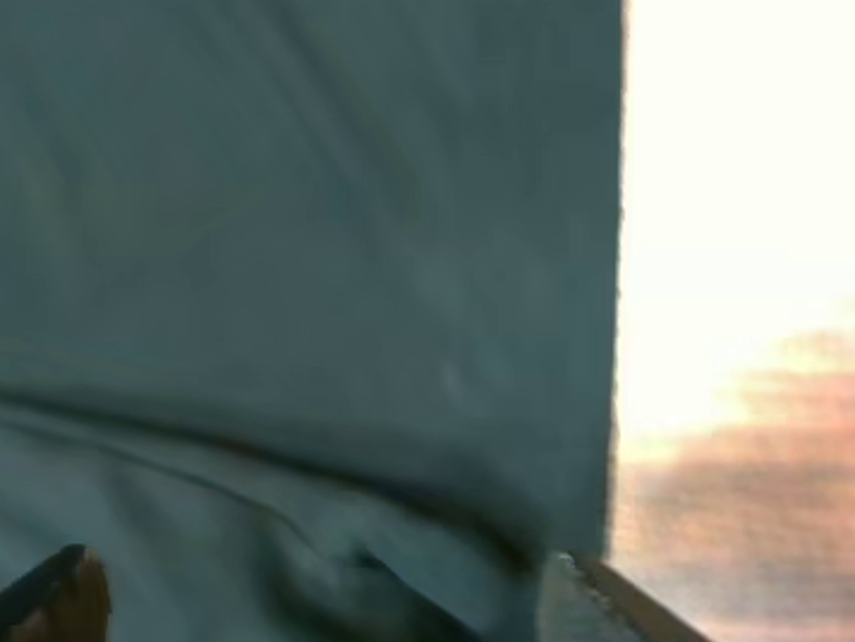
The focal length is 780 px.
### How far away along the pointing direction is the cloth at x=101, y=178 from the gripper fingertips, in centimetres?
16.9

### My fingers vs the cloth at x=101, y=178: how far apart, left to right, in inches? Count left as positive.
+2.8

